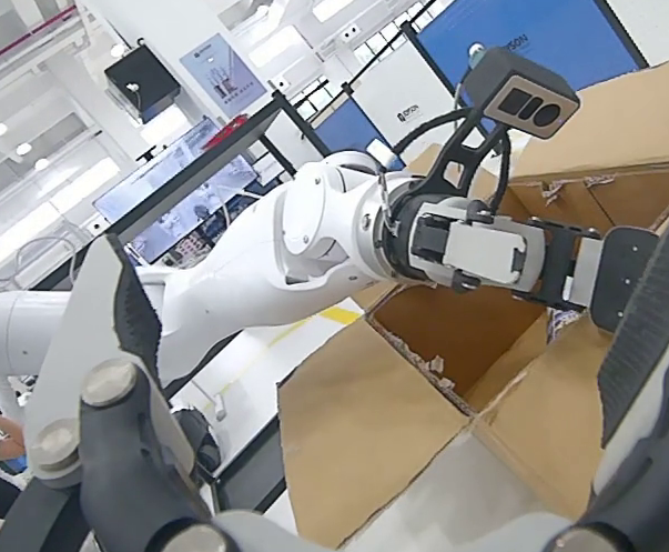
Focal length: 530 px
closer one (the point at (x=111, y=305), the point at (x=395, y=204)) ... point at (x=111, y=305)
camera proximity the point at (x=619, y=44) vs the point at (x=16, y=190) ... point at (x=619, y=44)
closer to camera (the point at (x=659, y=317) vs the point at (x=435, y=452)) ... point at (x=659, y=317)
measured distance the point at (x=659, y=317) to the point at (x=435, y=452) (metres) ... 0.26
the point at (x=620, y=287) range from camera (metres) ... 0.28
